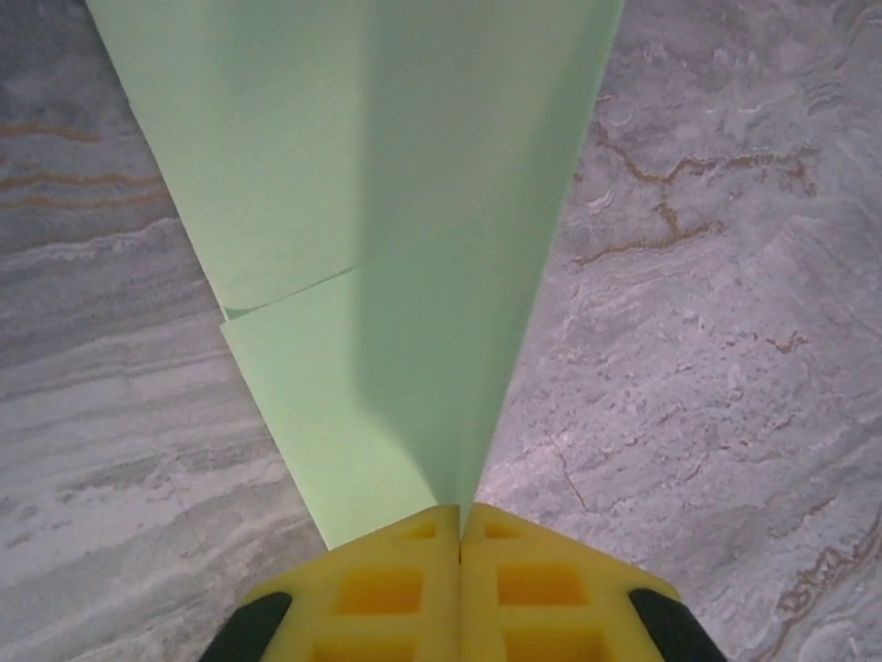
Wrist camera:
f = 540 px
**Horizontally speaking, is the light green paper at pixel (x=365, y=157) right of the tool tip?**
no

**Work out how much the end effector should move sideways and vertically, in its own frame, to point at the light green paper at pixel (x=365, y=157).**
left 17 mm, up 57 mm

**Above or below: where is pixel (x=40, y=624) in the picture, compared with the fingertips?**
below

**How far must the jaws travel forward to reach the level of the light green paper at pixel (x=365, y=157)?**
37 mm

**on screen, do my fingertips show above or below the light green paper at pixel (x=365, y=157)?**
below

